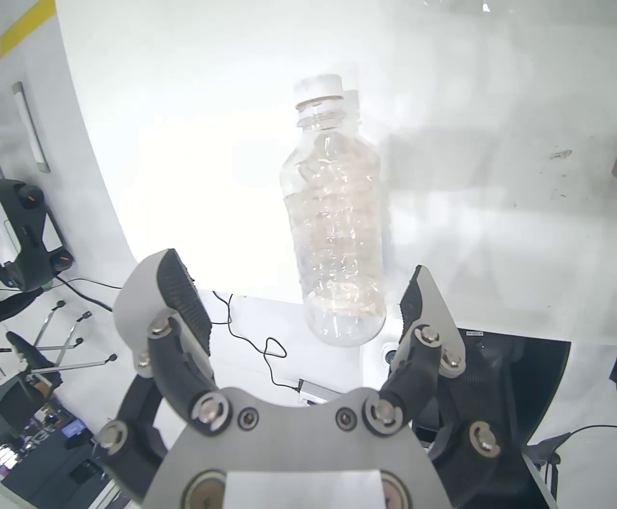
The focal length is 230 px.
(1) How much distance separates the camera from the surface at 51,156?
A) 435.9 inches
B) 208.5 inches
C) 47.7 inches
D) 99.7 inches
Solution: C
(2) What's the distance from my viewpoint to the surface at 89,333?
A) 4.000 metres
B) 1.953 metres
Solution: B
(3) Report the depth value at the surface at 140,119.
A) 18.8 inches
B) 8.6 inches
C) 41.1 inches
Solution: B
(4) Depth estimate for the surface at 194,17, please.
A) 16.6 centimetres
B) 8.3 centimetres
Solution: A
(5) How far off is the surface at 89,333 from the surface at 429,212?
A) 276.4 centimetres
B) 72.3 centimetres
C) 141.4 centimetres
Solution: A
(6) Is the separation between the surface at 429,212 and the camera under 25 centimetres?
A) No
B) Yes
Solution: B
